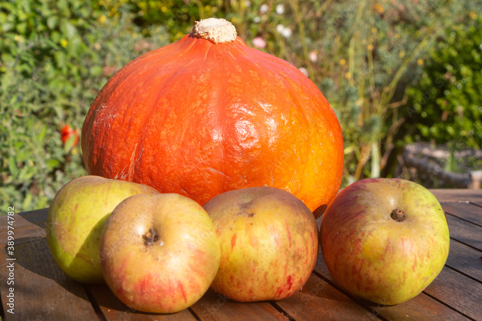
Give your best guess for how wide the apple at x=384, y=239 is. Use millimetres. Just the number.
81
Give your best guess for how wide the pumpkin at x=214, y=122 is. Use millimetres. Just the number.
181
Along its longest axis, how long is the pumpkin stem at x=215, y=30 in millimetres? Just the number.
34
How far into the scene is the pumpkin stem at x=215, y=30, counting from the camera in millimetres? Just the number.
493
